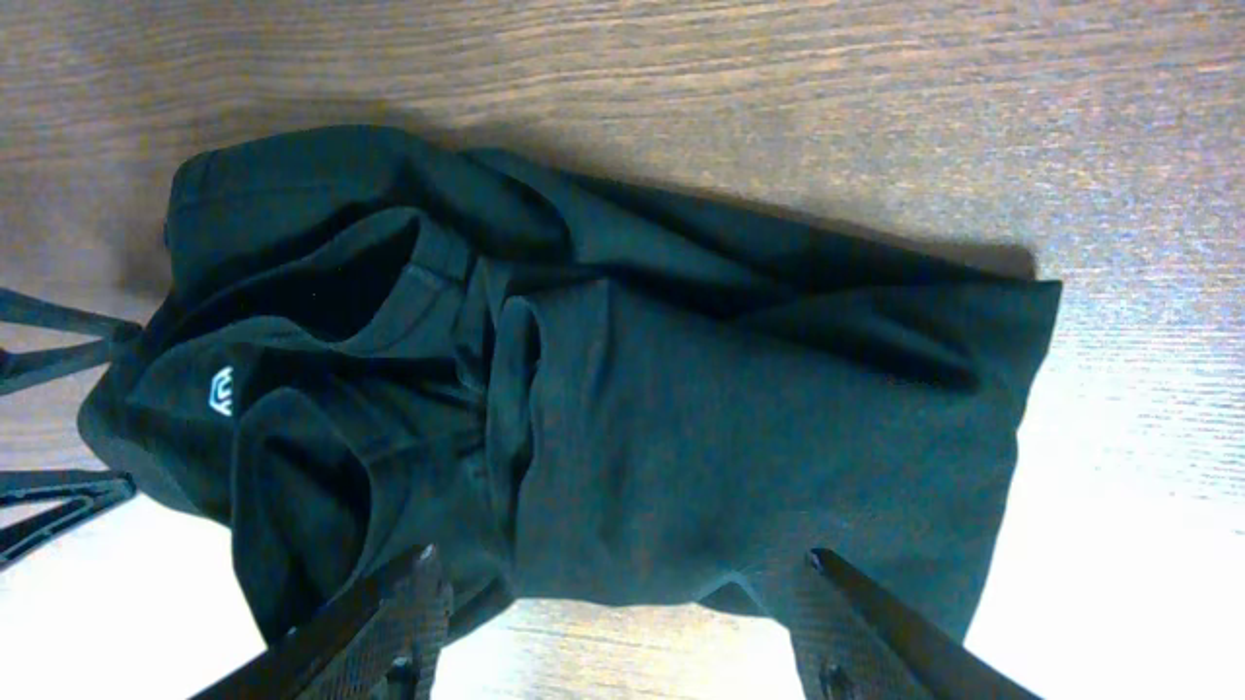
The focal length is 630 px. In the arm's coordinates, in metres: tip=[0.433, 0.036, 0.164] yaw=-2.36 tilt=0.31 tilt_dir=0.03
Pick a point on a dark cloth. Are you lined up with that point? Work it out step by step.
Dark cloth: pixel (625, 387)
Going straight down, the gripper lands at: (702, 370)
Offset right in the image ~ -0.028 m
Offset up in the image ~ -0.008 m
Image right, in the arm's axes = (cos(yaw), sin(yaw)) = (cos(-2.36), sin(-2.36)) = (-0.710, -0.704)
Image up, in the arm's axes = (-sin(yaw), cos(yaw)) = (0.704, -0.710)
Move = offset right * image right + offset up * image up = -0.028 * (-0.710, -0.704) + (-0.008) * (0.704, -0.710) = (0.014, 0.025) m
New position = tip + move = (0.433, 0.036) + (0.014, 0.025) = (0.447, 0.061) m
Length of the move = sqrt(0.014**2 + 0.025**2) = 0.029 m
Lined up (within 0.02 m)? 0.029 >= 0.02, so no
